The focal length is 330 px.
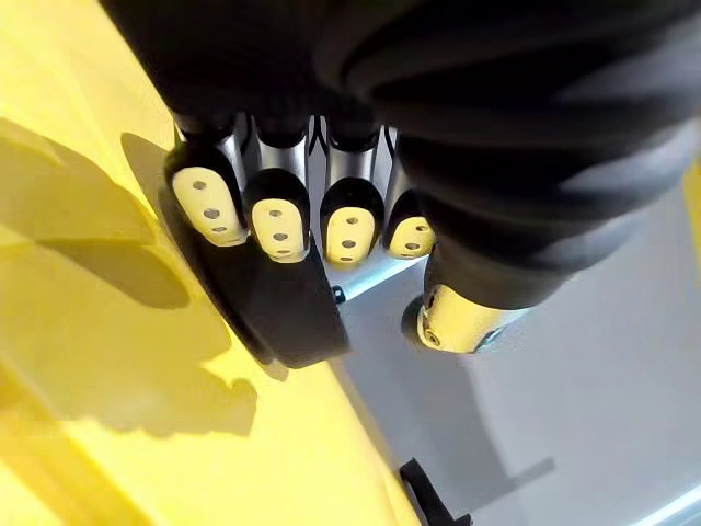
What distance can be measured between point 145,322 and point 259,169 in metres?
0.074

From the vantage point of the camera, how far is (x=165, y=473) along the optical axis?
99 mm

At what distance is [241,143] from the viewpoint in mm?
102

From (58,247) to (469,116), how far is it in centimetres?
12.2

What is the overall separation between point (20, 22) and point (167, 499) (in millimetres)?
176

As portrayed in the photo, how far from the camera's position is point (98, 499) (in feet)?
0.256

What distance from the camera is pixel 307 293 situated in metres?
0.155

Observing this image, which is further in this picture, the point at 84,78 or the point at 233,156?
the point at 84,78

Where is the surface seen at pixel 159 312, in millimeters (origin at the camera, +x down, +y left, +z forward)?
(15, 81, 134)

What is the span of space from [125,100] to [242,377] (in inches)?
5.80

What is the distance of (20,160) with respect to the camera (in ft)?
0.300

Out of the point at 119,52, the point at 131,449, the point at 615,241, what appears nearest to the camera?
the point at 615,241

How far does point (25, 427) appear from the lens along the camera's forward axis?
6.8cm

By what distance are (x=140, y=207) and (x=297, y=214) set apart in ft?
0.303

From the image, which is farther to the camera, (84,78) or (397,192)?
(84,78)

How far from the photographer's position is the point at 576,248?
0.068 m

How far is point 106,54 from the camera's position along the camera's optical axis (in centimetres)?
17.0

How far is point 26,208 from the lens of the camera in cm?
8.8

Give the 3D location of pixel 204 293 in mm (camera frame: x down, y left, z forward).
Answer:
(9, 77, 166)

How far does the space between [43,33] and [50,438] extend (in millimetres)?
152

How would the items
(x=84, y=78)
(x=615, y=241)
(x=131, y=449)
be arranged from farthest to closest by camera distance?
1. (x=84, y=78)
2. (x=131, y=449)
3. (x=615, y=241)

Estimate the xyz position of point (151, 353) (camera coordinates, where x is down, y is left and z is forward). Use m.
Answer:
(0.029, 0.076, 0.122)
